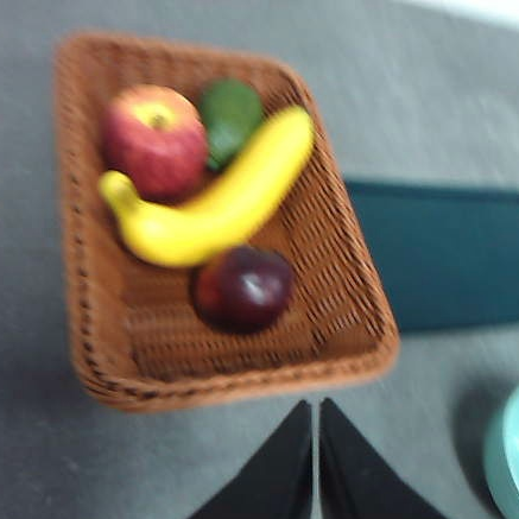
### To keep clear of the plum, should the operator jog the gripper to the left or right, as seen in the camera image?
right

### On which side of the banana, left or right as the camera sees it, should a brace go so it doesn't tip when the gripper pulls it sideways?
right

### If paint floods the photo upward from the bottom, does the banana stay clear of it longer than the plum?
yes

